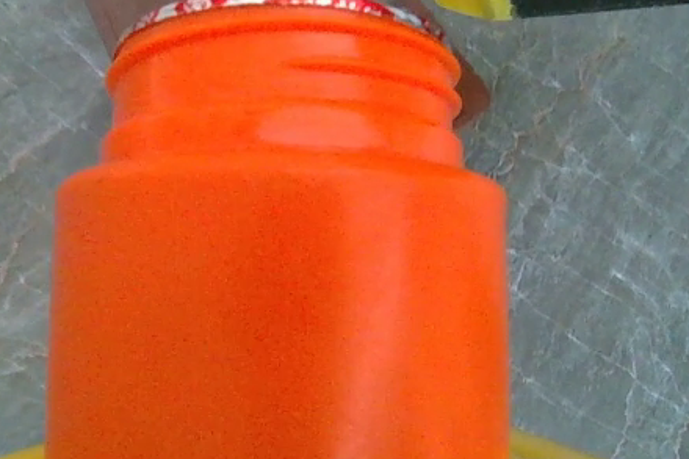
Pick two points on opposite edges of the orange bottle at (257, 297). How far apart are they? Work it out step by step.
True size ~ 4.8 cm
Endpoints: (54, 297), (506, 297)
Size in pixels = 506 - 54 = 452 px
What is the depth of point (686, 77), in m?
0.21
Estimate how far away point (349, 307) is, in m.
0.06
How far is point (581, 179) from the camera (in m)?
0.19
